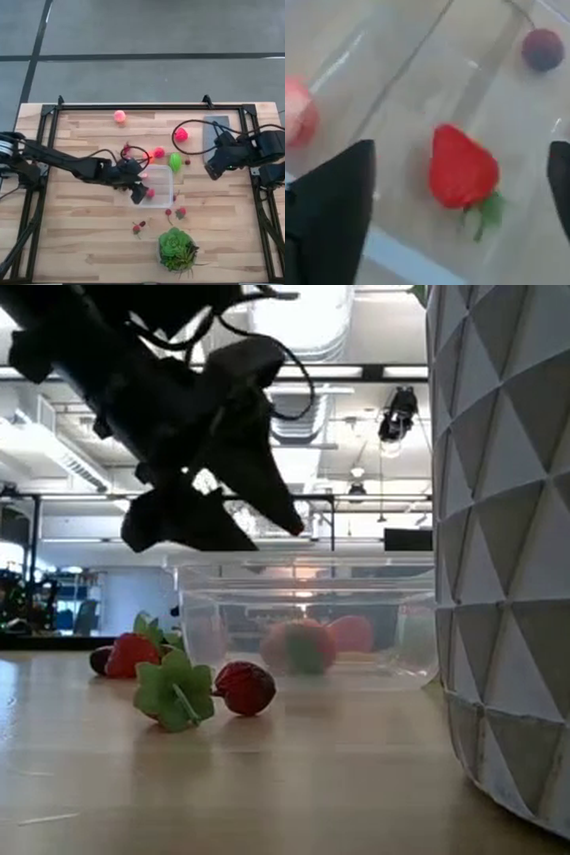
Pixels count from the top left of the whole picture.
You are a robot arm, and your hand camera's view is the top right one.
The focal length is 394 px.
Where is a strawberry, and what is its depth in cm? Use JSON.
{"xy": [462, 167], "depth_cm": 16.8}
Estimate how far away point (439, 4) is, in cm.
22.6
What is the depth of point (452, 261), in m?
0.18
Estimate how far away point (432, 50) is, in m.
0.21
